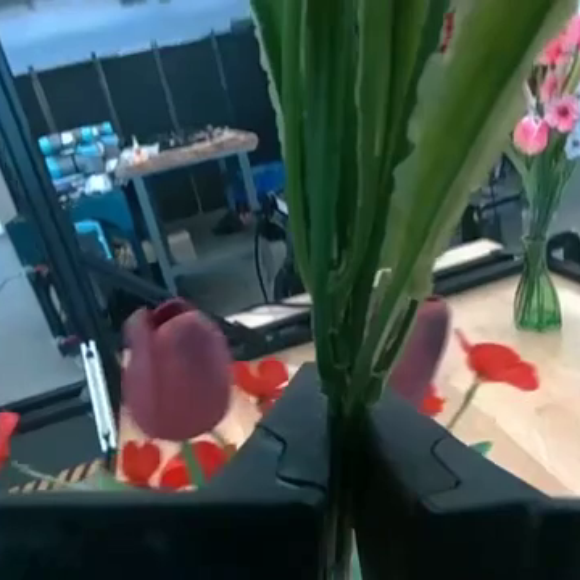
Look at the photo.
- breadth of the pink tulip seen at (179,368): 1.3 in
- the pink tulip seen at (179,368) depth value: 6.2 in
